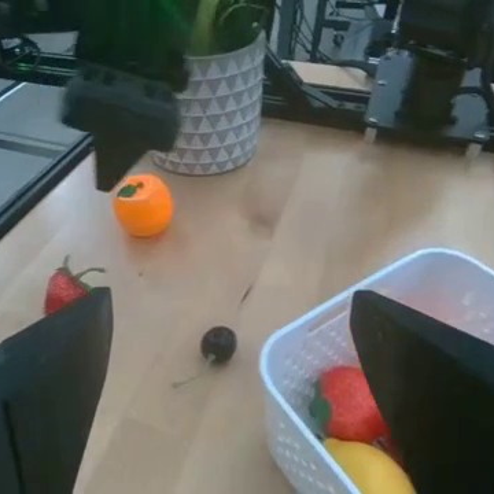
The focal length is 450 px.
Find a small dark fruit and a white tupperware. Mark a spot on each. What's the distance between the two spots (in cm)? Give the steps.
Small dark fruit: at (218, 342), depth ≈ 29.8 cm
White tupperware: at (493, 319), depth ≈ 25.0 cm
Gap in the image plane ≈ 15.5 cm
Depth gap = 29.8 − 25.0 = 4.8 cm
Total distance = √(gap in the image plane² + depth gap²) = √(15.5² + 4.8²) = 16.2 cm
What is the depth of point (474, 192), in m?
0.44
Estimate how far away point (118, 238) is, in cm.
40.9
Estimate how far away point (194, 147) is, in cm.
45.0
